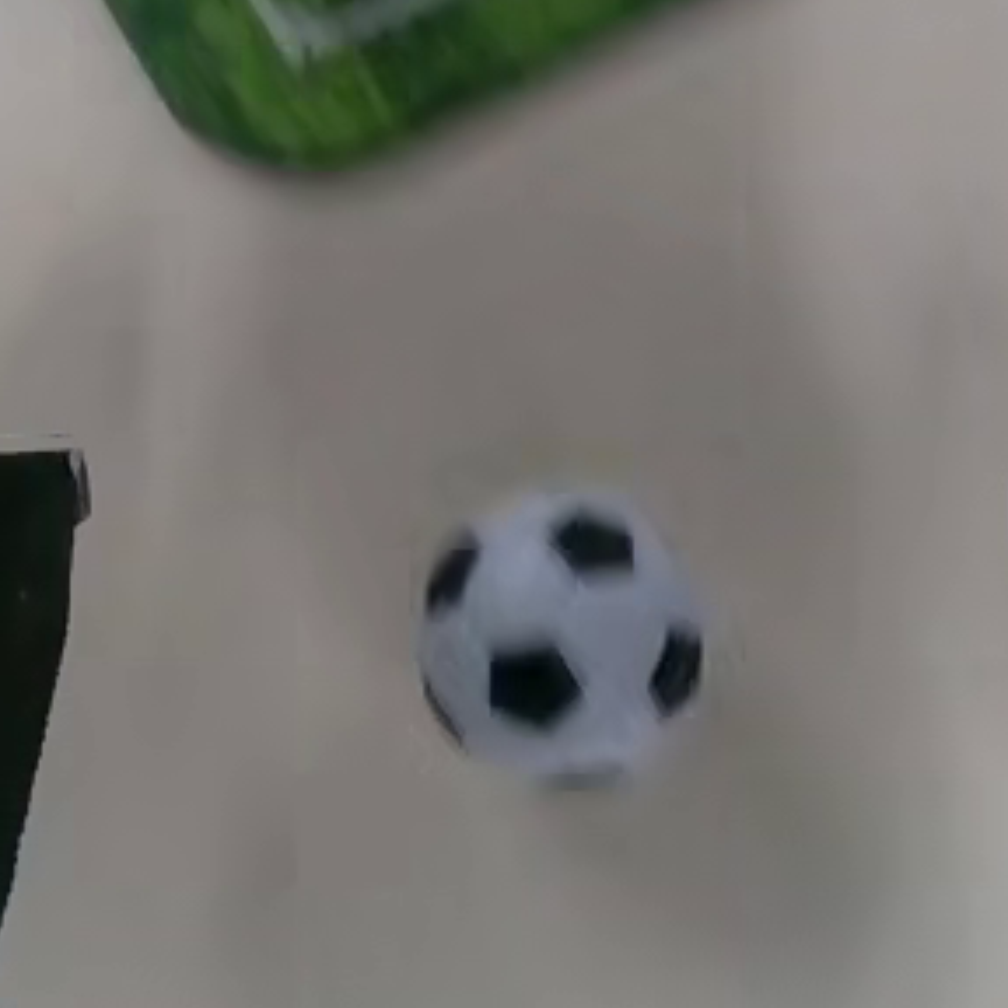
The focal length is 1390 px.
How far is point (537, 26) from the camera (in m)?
0.14
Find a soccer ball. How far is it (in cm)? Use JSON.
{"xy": [565, 617], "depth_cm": 10.8}
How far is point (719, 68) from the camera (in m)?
0.14
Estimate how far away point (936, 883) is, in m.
0.12
